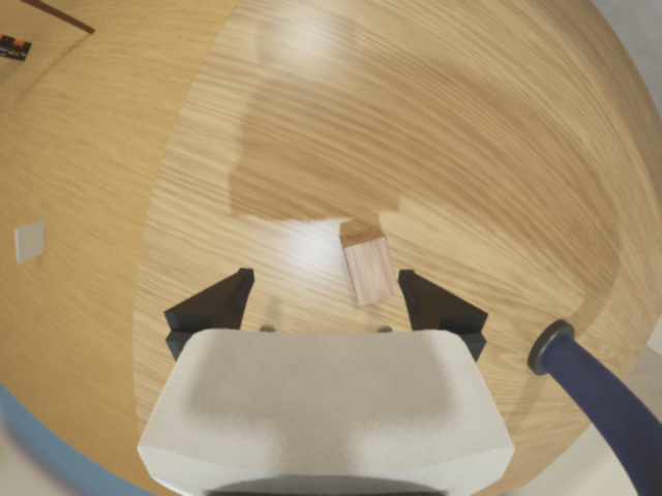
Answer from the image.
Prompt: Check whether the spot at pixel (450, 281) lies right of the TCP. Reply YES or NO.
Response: YES

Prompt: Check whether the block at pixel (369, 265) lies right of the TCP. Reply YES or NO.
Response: YES

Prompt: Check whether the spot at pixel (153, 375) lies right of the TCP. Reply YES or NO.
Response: NO

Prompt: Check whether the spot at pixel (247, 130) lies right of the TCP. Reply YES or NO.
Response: NO

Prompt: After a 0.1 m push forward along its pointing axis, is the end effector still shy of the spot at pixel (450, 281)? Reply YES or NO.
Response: NO

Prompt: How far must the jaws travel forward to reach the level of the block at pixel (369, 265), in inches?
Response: Around 2 in

